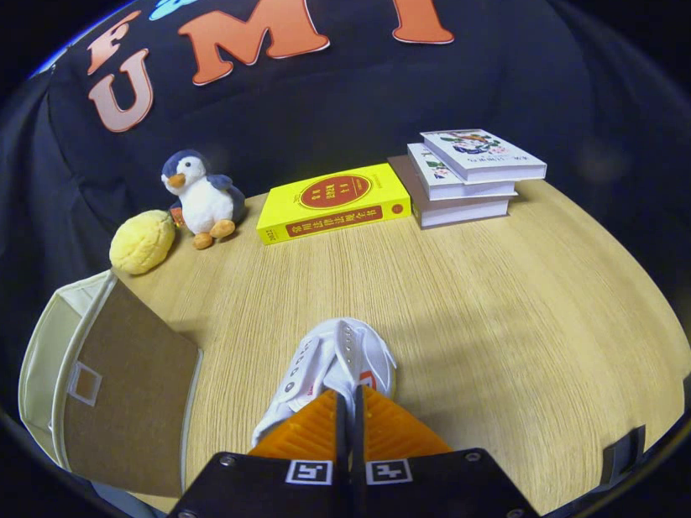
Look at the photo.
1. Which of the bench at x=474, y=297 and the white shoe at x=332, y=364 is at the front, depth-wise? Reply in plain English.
It's the white shoe.
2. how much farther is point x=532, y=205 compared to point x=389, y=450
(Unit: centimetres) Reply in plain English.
by 35.2 centimeters
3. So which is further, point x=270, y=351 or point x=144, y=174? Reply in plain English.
point x=144, y=174
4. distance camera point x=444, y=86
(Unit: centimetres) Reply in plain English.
Depth: 54.3 centimeters.
